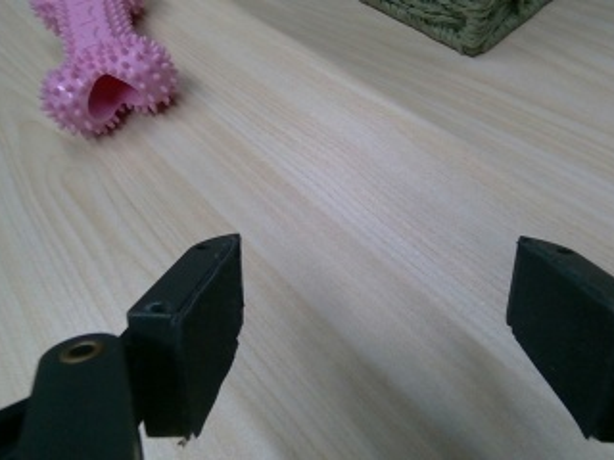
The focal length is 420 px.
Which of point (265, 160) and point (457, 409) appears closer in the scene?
point (457, 409)

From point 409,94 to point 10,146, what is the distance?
194mm

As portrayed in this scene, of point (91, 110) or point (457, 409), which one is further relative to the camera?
point (91, 110)

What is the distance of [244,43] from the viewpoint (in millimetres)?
218

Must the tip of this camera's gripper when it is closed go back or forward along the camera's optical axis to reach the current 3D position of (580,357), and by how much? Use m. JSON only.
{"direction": "back", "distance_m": 0.042}

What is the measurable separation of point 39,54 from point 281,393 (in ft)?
0.805

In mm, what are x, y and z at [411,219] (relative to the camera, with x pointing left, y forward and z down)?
(-37, 147, -4)

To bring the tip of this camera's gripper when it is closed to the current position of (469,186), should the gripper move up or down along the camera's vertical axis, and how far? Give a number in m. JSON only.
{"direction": "up", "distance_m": 0.022}

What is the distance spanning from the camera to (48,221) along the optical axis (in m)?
0.183

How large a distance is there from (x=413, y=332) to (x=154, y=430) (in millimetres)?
82

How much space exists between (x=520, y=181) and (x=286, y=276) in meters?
0.091

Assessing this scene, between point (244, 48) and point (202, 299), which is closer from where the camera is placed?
point (202, 299)

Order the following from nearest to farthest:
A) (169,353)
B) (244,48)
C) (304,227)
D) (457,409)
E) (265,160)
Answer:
(169,353) → (457,409) → (304,227) → (265,160) → (244,48)

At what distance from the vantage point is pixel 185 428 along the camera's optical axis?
6.9 cm

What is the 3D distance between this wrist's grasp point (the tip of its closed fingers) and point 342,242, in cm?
3.7

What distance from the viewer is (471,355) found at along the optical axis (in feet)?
0.394

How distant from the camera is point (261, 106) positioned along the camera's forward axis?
7.54 inches

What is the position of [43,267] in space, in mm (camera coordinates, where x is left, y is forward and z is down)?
(104, 171, 15)

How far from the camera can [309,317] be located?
137 mm

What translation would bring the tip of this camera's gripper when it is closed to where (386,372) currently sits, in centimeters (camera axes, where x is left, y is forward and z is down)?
(-0.7, 1.2, 3.6)

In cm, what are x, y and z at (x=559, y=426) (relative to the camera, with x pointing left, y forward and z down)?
(-6.8, 10.6, 5.3)

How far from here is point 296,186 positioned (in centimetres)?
16.5

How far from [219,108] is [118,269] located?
8.5 cm

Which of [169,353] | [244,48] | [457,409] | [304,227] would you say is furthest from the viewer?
[244,48]

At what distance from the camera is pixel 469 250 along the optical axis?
5.37 inches

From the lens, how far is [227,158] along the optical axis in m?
0.180

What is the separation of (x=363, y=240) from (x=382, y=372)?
0.149 feet
